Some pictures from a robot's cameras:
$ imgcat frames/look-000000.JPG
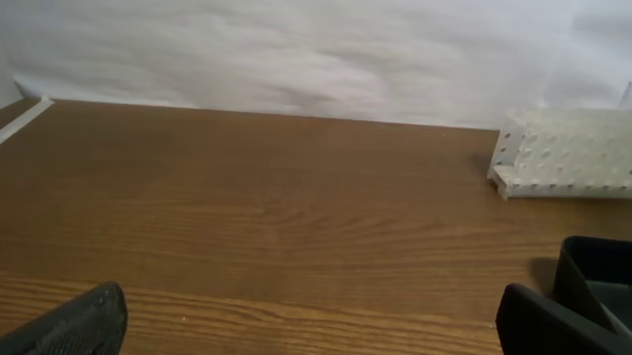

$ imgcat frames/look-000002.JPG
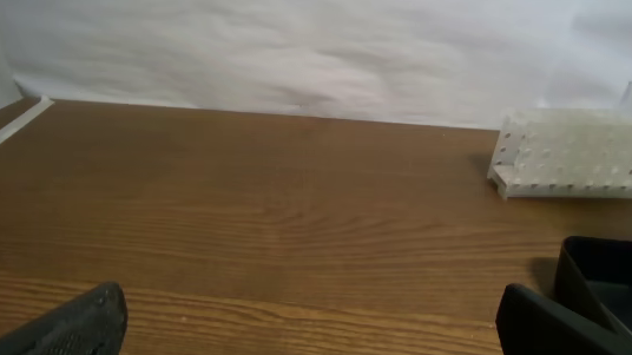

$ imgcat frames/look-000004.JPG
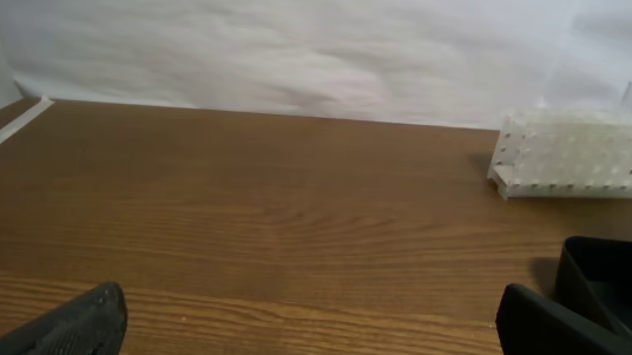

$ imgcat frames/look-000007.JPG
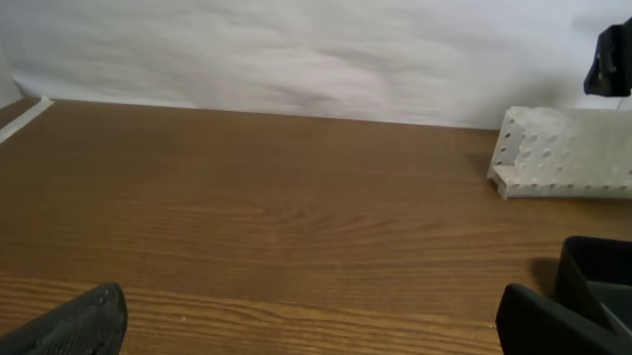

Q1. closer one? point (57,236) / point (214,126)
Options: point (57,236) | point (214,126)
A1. point (57,236)

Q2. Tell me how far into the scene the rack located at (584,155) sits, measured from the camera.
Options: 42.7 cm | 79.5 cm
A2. 42.7 cm

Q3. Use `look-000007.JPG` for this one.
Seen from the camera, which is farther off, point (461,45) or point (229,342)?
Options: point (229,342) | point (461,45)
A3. point (461,45)

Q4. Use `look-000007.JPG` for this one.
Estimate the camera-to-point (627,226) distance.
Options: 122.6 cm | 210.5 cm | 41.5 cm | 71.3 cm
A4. 41.5 cm

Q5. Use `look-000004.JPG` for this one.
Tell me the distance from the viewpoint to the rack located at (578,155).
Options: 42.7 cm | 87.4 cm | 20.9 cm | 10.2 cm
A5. 42.7 cm

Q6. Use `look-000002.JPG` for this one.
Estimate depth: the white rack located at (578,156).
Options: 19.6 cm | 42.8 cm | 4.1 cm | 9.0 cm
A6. 42.8 cm

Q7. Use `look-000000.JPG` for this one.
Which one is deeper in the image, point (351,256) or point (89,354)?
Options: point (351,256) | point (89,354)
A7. point (351,256)

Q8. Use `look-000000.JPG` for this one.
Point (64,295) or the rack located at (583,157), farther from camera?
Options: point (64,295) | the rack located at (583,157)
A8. the rack located at (583,157)

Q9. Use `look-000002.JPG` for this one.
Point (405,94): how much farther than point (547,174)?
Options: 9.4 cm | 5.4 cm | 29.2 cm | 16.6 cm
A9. 16.6 cm

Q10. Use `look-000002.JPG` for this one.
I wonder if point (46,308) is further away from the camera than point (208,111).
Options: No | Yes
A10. No

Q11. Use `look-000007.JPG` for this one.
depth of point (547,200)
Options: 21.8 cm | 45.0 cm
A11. 45.0 cm

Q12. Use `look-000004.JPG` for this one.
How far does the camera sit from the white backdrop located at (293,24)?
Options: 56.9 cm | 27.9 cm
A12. 56.9 cm

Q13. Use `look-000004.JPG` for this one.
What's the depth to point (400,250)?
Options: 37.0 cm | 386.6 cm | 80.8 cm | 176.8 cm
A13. 37.0 cm

